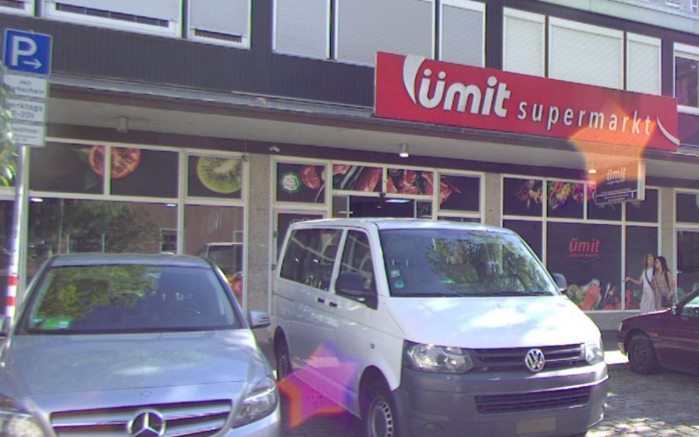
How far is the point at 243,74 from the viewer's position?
1352 cm

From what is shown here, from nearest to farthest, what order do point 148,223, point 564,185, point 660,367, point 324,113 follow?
point 660,367 → point 324,113 → point 564,185 → point 148,223

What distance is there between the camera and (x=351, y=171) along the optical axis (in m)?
14.1

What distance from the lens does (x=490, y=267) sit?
24.8 feet

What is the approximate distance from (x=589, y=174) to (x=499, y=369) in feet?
36.5

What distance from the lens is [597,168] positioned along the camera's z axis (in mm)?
15149

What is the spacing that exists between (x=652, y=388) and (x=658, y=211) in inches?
332

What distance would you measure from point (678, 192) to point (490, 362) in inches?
509

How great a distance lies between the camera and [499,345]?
5.32 m

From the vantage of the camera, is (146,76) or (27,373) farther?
(146,76)

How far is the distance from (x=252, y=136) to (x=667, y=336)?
744cm

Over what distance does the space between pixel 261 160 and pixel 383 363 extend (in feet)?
27.4

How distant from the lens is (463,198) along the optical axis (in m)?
14.7

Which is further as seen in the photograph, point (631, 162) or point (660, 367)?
point (631, 162)

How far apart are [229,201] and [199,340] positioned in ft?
26.4

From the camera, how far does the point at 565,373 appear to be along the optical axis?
17.8 feet

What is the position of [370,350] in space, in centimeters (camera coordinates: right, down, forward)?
(17, 99, 582)

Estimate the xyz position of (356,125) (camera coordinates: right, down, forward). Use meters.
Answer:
(0.14, -1.40, 11.86)

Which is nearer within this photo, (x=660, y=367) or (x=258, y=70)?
(x=660, y=367)

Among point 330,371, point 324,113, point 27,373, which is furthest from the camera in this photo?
point 324,113

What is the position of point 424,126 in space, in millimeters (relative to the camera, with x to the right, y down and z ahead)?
(1226, -1429, 12081)

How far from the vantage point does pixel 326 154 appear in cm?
1387

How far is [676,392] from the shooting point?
27.8ft
